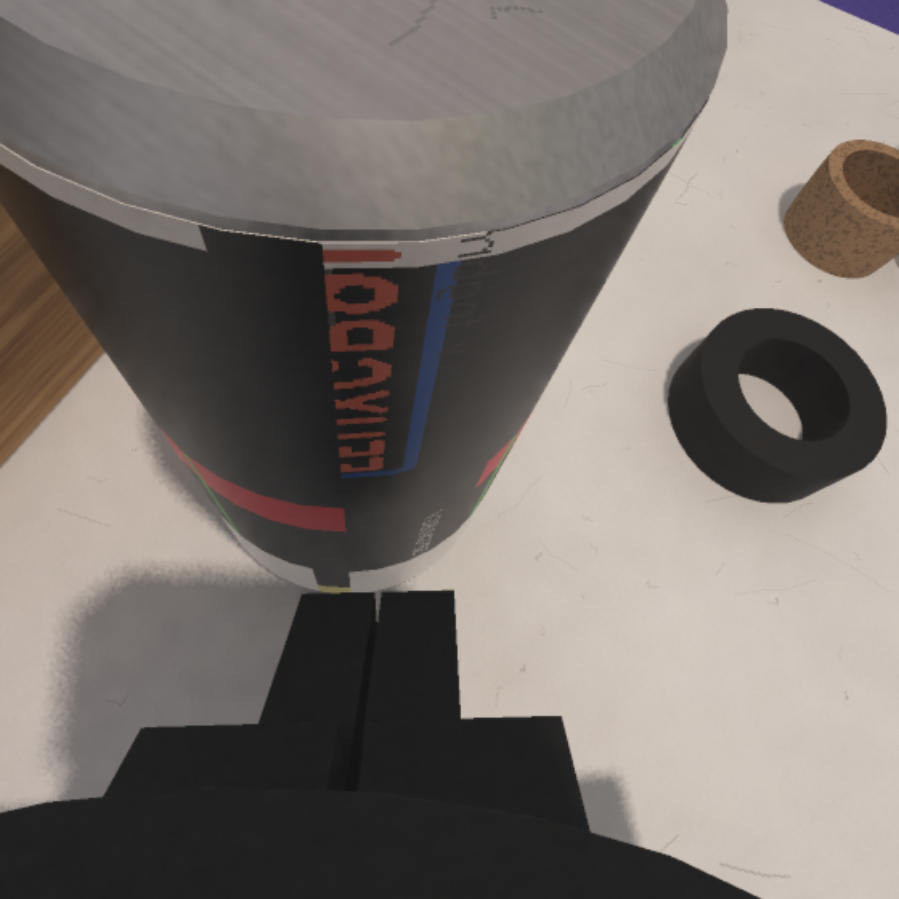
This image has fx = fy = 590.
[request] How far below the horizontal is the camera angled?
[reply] 65 deg
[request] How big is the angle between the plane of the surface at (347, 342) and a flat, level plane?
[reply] 90 deg
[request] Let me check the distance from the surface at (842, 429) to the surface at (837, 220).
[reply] 3.2 in
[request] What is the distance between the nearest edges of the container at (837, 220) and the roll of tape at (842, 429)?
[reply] 1.8 in
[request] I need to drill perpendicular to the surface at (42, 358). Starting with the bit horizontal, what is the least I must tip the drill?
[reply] 0 deg
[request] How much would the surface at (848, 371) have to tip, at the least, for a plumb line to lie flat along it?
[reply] 89 deg
